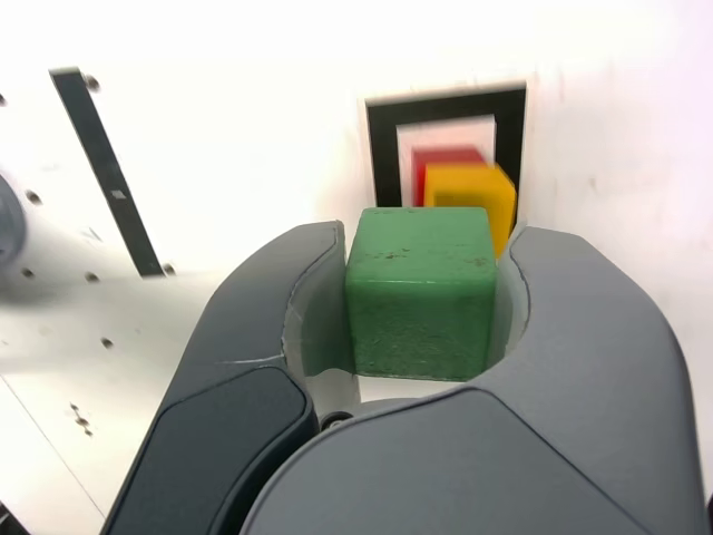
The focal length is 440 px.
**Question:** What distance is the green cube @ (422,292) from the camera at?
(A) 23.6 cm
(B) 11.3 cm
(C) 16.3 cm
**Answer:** (B)

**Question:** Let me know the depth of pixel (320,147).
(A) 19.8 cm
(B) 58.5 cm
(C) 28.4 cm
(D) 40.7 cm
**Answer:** (C)

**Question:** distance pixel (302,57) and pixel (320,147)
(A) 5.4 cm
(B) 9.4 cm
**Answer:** (A)

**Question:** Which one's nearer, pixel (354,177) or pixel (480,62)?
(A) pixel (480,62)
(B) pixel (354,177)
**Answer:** (A)

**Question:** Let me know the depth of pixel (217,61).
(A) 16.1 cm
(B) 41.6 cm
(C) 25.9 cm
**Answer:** (C)

